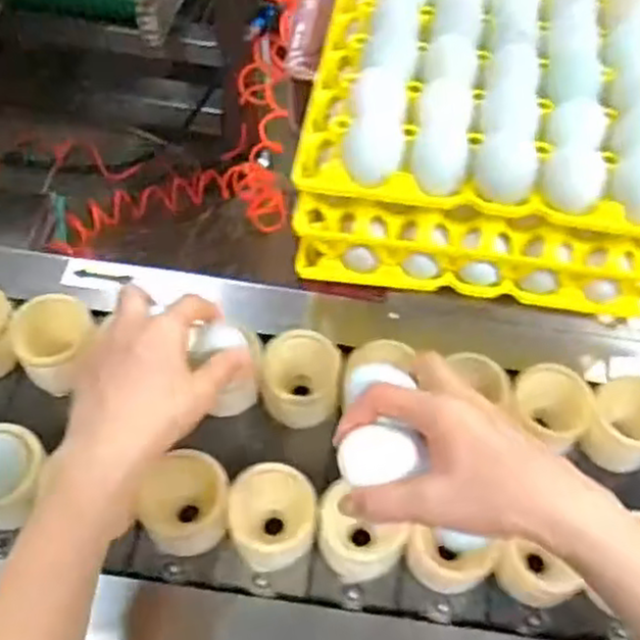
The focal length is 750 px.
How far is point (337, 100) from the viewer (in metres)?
0.59

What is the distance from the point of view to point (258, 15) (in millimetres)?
1632

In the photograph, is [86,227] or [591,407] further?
[86,227]

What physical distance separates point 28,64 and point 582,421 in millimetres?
1664

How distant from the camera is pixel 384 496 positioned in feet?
1.32

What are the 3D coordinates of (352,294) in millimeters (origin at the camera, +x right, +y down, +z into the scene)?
(28, -22, 641)

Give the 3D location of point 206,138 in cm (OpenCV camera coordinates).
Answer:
(-28.0, -45.2, 190.2)

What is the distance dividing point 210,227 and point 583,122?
5.007 ft

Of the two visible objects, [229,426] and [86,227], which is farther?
[86,227]

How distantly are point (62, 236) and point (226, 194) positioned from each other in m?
0.41

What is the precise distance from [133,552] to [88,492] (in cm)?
15.2

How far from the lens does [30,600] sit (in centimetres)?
36.9

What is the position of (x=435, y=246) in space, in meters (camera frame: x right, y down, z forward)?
(0.089, -0.056, 0.575)

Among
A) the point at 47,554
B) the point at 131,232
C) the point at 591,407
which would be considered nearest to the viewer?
the point at 47,554

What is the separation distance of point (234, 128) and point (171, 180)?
8.60 inches

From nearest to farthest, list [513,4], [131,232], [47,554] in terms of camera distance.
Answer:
1. [47,554]
2. [513,4]
3. [131,232]

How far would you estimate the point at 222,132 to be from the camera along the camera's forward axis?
188.3 centimetres

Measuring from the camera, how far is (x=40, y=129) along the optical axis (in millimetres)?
1868

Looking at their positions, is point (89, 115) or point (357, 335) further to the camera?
point (89, 115)

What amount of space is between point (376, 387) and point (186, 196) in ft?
5.26

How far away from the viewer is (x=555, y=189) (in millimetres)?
517

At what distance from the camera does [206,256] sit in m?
2.01

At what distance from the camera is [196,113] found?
1.87 m
